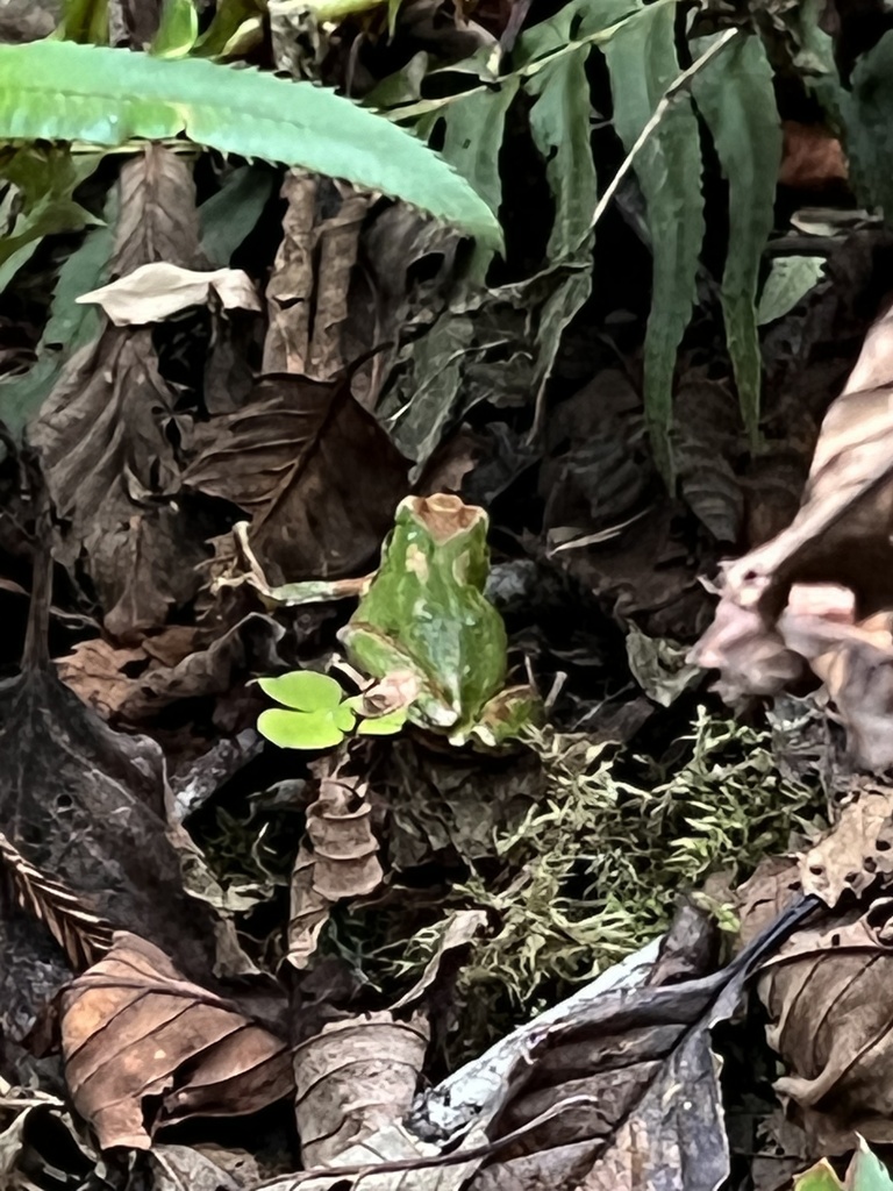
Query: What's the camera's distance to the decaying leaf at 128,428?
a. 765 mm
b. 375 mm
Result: b
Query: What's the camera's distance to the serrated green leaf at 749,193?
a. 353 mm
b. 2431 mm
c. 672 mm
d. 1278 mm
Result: a
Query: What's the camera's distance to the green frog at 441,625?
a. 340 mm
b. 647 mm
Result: a
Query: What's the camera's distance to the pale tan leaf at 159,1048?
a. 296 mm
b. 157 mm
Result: a
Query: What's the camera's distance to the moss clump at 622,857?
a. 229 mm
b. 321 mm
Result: b
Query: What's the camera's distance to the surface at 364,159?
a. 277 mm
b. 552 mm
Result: a
